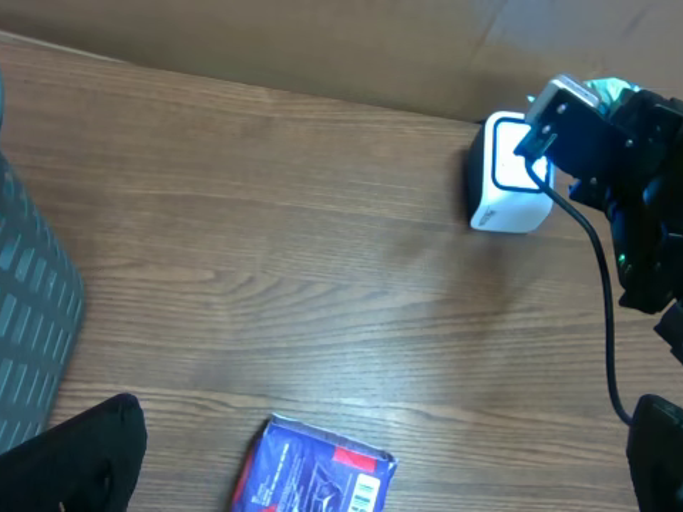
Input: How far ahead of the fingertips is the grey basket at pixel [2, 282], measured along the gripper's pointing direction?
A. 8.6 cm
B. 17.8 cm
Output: B. 17.8 cm
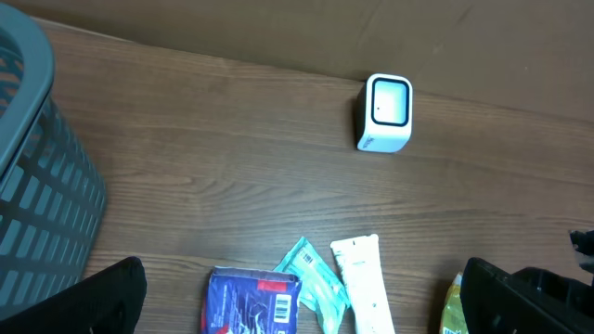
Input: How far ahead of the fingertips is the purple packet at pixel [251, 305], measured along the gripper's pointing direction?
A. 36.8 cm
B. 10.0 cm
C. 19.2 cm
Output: C. 19.2 cm
